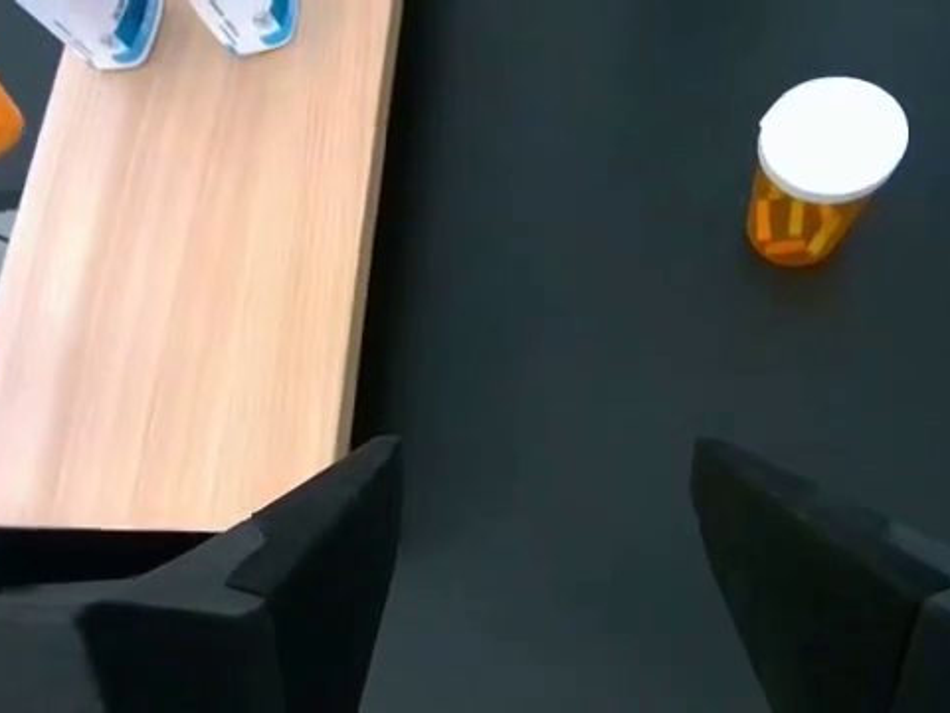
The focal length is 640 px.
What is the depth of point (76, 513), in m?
0.265
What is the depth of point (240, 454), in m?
0.255
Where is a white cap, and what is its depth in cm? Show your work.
Pixel: (834, 121)
Edges: (759, 140), (907, 140)
Size in pixels = 907 − 759 = 148 px
Real size ≈ 4.6 cm
Distance from the camera = focal length × real size / size in pixels = 640 × 4.6 / 148 = 19.9 cm
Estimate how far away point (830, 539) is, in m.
0.069
